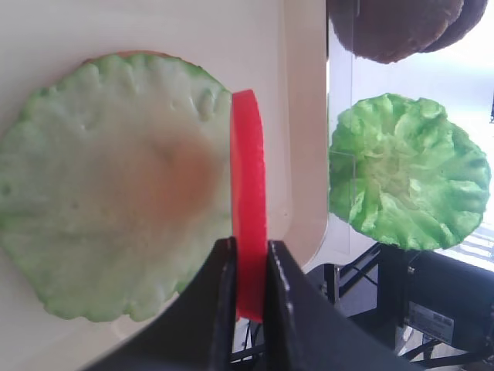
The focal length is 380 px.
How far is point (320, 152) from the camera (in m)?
0.247
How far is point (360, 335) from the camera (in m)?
0.069
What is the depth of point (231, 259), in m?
0.101
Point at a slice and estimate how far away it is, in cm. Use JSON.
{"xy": [116, 152], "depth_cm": 14.7}
